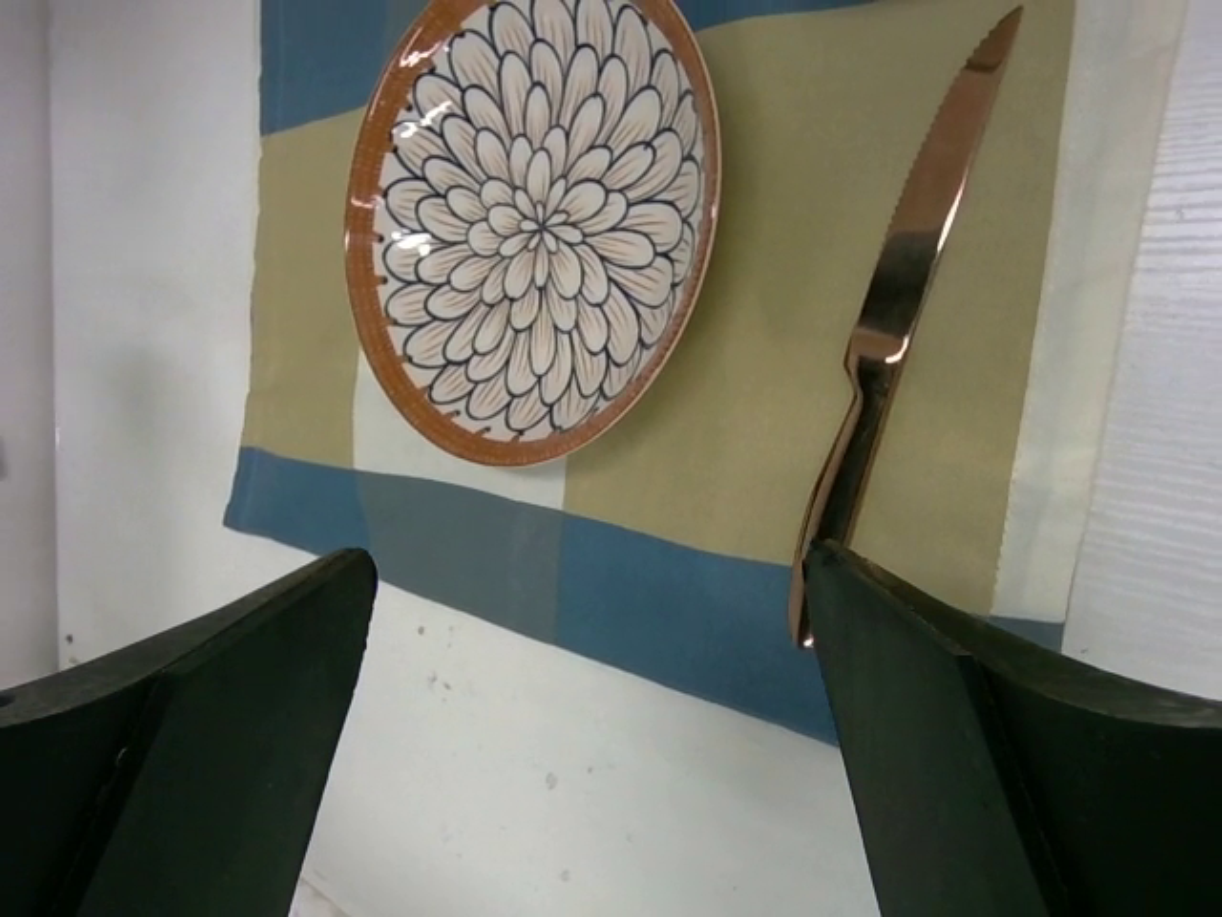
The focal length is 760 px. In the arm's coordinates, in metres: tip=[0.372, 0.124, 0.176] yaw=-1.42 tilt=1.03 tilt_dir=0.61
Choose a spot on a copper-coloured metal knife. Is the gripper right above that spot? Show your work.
Copper-coloured metal knife: pixel (927, 209)
Spot straight below the gripper: (840, 517)
Error right in the picture ≈ 0.032 m
Error up in the picture ≈ 0.100 m
Picture right, in the arm's axes = (cos(yaw), sin(yaw)) = (cos(-1.42), sin(-1.42)) = (0.150, -0.989)
Picture up, in the arm's axes = (-sin(yaw), cos(yaw)) = (0.989, 0.150)
Move = error right · picture right + error up · picture up = 0.032 · (0.150, -0.989) + 0.100 · (0.989, 0.150) = (0.104, -0.017) m
New position = tip + move = (0.372, 0.124) + (0.104, -0.017) = (0.476, 0.107) m
Distance to move = √(0.104² + (-0.017)²) = 0.105 m
Lined up (within 0.02 m)? 0.105 ≥ 0.02, so no
